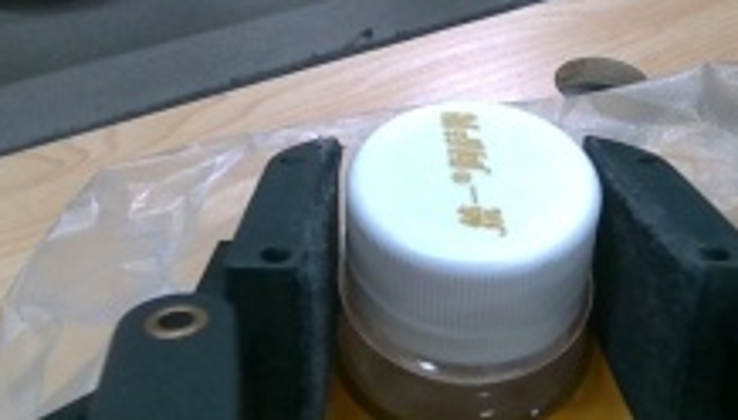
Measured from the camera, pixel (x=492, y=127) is 3.8 inches away.
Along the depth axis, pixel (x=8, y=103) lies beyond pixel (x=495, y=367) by 51.1 inches.
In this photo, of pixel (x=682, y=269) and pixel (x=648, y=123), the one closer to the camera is pixel (x=682, y=269).
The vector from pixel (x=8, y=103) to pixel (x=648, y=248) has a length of 58.9 inches.
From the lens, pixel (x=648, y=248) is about 3.1 inches away.
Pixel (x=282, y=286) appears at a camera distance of 2.9 inches.
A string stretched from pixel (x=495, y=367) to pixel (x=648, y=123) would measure 6.7 inches.
